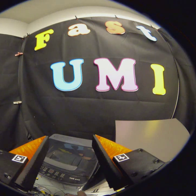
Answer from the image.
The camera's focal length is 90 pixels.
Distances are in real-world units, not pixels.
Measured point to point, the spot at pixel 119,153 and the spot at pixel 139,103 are 70.6cm apart.
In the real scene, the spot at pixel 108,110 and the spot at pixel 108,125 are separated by 16.1cm, point to point.
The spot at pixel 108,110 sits 74.9cm from the camera.
